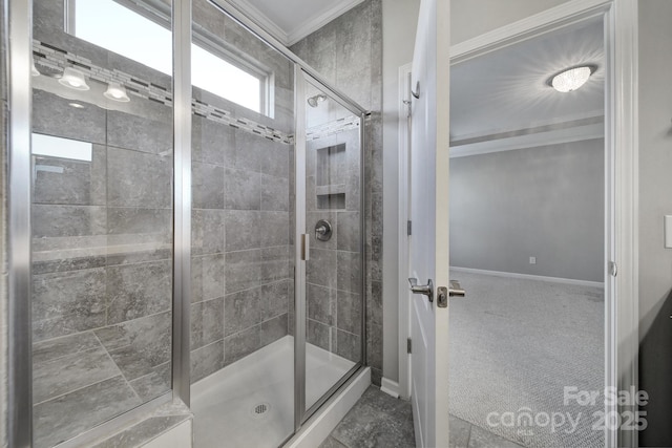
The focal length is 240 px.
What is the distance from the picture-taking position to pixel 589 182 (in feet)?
12.9

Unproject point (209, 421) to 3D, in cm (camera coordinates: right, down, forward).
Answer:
(-71, 110, 133)

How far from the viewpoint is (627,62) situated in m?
0.95

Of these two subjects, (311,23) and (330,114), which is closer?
(330,114)

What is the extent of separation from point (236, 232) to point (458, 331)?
93.1 inches

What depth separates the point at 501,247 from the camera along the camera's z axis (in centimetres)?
477

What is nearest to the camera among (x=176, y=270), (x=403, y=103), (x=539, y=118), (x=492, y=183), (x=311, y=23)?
(x=176, y=270)

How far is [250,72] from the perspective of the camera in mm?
1755

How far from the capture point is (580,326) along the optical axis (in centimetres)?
255

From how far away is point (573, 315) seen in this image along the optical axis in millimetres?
2857

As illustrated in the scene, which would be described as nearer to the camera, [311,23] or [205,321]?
[205,321]

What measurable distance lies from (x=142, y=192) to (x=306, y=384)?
54.1 inches

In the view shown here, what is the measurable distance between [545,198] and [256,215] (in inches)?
197

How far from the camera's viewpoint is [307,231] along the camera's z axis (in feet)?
4.67

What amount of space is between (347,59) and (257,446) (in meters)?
2.45

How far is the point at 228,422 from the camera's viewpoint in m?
1.35

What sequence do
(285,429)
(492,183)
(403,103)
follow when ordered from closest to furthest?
(285,429) → (403,103) → (492,183)

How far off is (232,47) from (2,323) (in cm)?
185

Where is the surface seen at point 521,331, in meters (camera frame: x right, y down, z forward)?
(1.91, 1.10, 2.46)

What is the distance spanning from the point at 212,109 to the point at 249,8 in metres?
0.90

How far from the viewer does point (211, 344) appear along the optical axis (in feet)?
5.31

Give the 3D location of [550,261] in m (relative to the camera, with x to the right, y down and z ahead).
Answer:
(3.85, 0.68, 4.29)
